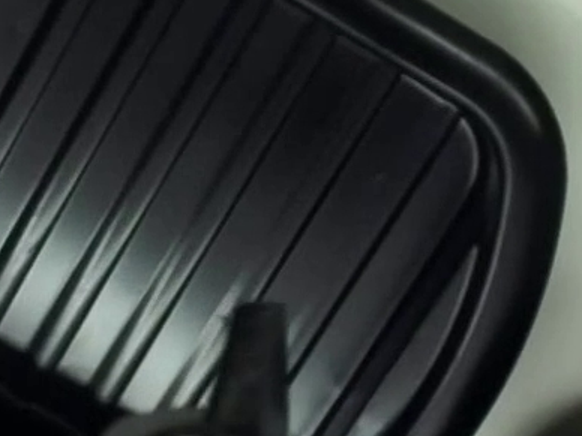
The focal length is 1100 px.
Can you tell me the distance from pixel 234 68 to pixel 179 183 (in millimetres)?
32

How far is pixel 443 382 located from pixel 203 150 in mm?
81

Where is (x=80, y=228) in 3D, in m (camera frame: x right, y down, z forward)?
(-0.052, 0.003, 0.279)

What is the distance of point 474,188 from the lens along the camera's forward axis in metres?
0.267

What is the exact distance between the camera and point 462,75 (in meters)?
0.236

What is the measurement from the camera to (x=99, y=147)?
274 mm

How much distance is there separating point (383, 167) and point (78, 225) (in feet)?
0.254

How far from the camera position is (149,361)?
286 mm

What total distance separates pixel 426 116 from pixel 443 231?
0.029 m

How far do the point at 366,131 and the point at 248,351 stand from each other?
13.8 centimetres

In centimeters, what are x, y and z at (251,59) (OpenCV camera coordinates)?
(-0.9, -3.8, 26.5)

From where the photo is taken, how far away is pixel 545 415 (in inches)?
11.21

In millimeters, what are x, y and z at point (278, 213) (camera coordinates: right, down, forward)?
(-3, -1, 274)

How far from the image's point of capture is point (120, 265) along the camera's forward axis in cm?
28.1

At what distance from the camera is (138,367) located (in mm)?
287

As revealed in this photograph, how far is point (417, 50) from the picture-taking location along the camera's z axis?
236 millimetres

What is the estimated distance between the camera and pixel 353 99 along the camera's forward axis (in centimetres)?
26.6
